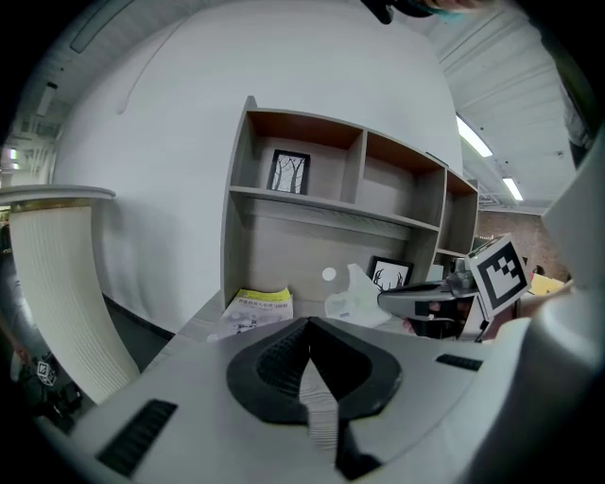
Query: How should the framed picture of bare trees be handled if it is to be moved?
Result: It should be grasped gently by the edges of its frame and kept upright so that it is neither dropped nor scratched.
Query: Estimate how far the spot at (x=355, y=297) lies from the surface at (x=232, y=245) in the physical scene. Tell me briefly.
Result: 32.8 cm or so.
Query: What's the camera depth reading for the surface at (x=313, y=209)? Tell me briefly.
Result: Roughly 43.1 cm from the viewpoint.
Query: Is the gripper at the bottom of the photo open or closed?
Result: It appears to be open
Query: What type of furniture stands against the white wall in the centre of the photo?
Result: A grey shelving unit with open compartments
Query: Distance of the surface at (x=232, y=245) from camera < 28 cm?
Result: No
